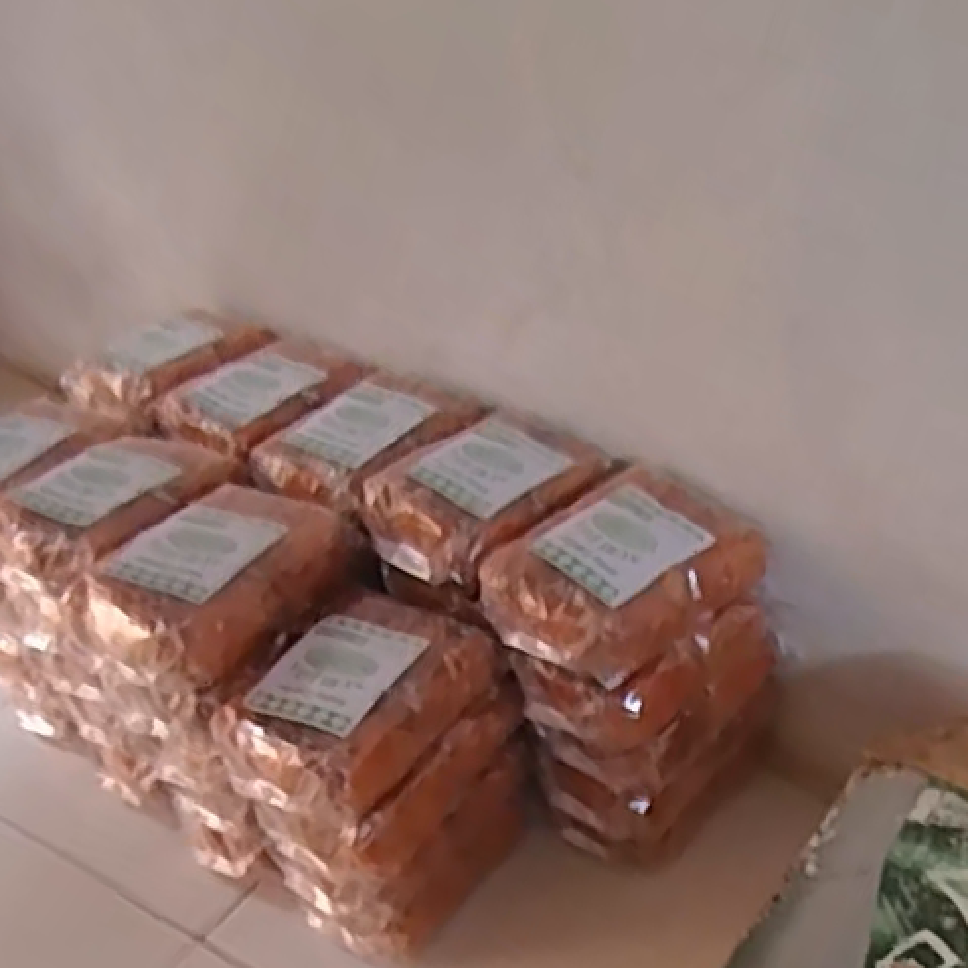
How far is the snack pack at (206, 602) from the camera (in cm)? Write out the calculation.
Edge pixels: (123, 675), (326, 507)
Real size: about 19.9 cm
Size in pixels = sqrt((326 - 123)^2 + (675 - 507)^2) = 264 px
Focal length: about 1110 px
Distance = focal length * real size / size in pixels = 1110 * 19.9 / 264 = 83.7 cm
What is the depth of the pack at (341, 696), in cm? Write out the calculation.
Edge pixels: (251, 801), (442, 615)
Real size: about 19.1 cm
Size in pixels = sqrt((442 - 251)^2 + (801 - 615)^2) = 267 px
Distance = focal length * real size / size in pixels = 1110 * 19.1 / 267 = 79.4 cm
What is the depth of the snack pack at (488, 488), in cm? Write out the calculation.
Edge pixels: (385, 563), (551, 427)
Real size: about 16.9 cm
Size in pixels = sqrt((551 - 385)^2 + (563 - 427)^2) = 215 px
Distance = focal length * real size / size in pixels = 1110 * 16.9 / 215 = 87.3 cm
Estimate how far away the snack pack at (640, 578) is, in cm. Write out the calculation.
Edge pixels: (511, 649), (723, 503)
Real size: about 18.7 cm
Size in pixels = sqrt((723 - 511)^2 + (649 - 503)^2) = 257 px
Distance = focal length * real size / size in pixels = 1110 * 18.7 / 257 = 80.8 cm
